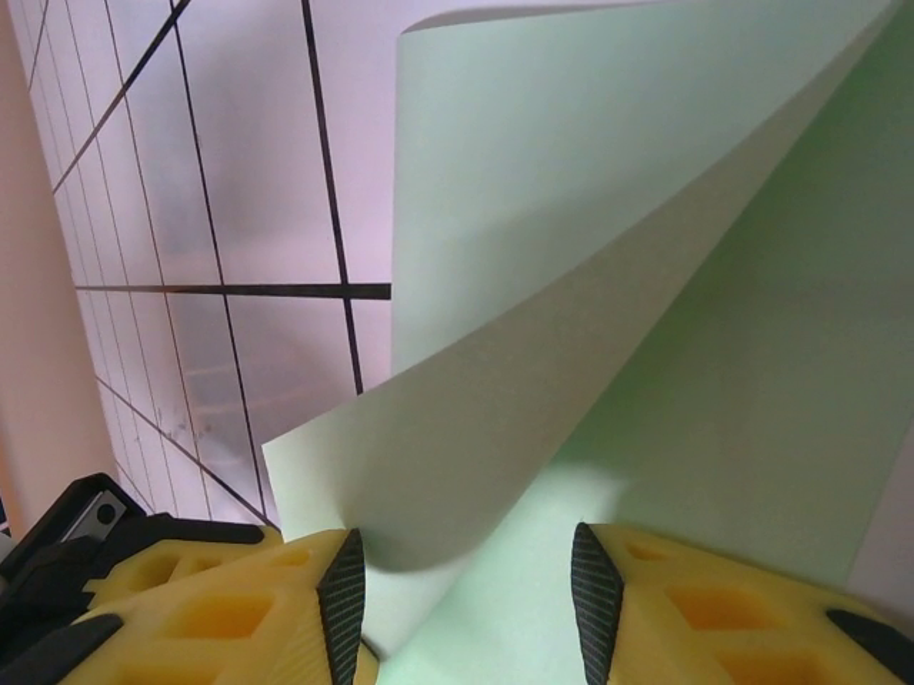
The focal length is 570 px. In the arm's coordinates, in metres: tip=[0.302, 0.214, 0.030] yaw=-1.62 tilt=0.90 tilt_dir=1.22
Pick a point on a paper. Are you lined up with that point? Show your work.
Paper: at (423, 463)
Spot straight below the gripper: (550, 515)
Offset right in the picture ≈ -0.009 m
Offset up in the picture ≈ 0.014 m
Picture right, in the arm's axes = (cos(yaw), sin(yaw)) = (cos(-1.62), sin(-1.62)) = (-0.049, -0.999)
Picture up, in the arm's axes = (-sin(yaw), cos(yaw)) = (0.999, -0.049)
Move = offset right × picture right + offset up × picture up = -0.009 × (-0.049, -0.999) + 0.014 × (0.999, -0.049) = (0.014, 0.008) m
Target = tip + move = (0.302, 0.214) + (0.014, 0.008) = (0.316, 0.222) m
Length of the move = √(0.014² + 0.008²) = 0.016 m
Lined up (within 0.02 m)? 0.016 < 0.02, so yes
